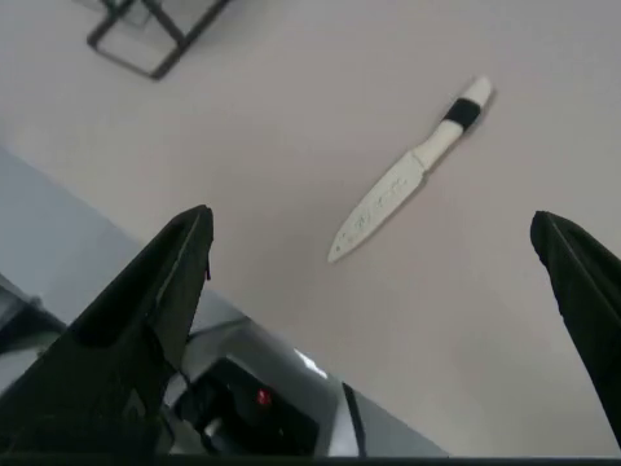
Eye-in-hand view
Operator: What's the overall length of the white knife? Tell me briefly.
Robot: About 20.0 centimeters, I think.
